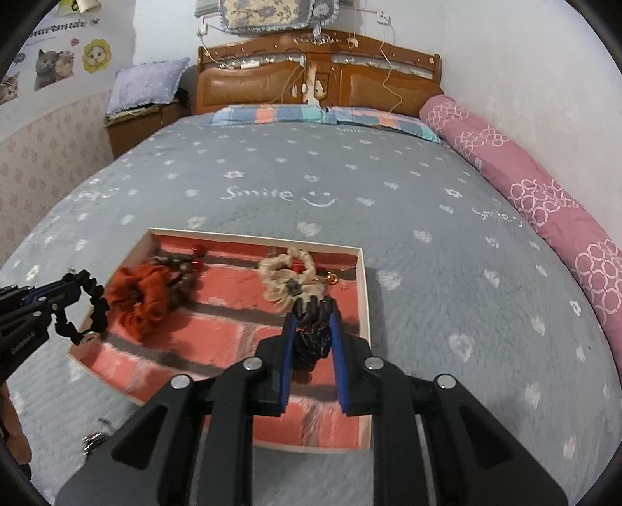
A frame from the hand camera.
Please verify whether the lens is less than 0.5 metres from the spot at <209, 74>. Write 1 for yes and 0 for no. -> 0
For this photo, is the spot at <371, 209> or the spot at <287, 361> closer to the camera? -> The spot at <287, 361>
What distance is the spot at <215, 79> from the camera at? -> 1.266 metres
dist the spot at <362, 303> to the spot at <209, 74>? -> 1.866 metres
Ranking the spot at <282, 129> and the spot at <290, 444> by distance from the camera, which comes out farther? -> The spot at <282, 129>
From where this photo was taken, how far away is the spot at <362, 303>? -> 0.262 metres
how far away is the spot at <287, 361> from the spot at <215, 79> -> 1.878 metres
